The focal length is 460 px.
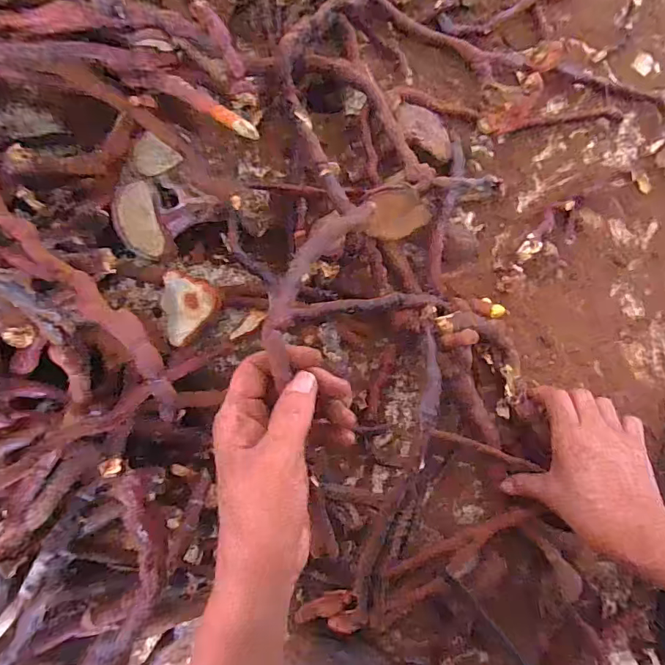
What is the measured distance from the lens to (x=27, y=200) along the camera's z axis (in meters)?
0.343

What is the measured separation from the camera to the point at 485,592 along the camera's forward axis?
0.404 metres

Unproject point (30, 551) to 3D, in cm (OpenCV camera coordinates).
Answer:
(-20.0, 14.5, 30.5)

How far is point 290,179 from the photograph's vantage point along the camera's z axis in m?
0.420

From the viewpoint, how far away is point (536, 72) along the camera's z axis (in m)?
0.409

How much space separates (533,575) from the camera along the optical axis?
0.405 m

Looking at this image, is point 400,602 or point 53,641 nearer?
point 53,641

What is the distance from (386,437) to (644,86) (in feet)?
1.465

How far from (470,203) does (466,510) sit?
0.287 m

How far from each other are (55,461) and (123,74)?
28.6 cm

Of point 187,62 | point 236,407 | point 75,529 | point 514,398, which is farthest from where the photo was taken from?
point 514,398

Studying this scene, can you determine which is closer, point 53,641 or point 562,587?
point 53,641

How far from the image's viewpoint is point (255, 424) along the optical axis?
252 mm

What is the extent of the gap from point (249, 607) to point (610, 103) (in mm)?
542

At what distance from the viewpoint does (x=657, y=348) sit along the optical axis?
1.494 ft

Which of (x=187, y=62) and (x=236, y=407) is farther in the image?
(x=187, y=62)

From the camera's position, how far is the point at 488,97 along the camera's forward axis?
43.5 centimetres

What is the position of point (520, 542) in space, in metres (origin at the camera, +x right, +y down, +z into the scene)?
(0.167, 0.187, 0.410)

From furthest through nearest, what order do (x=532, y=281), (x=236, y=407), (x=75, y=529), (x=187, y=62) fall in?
1. (x=532, y=281)
2. (x=187, y=62)
3. (x=75, y=529)
4. (x=236, y=407)

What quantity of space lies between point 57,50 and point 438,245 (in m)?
0.321

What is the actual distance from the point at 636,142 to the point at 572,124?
0.073 meters

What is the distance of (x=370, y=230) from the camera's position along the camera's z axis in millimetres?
388

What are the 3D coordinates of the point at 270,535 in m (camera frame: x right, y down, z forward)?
(-0.030, 0.099, 0.226)
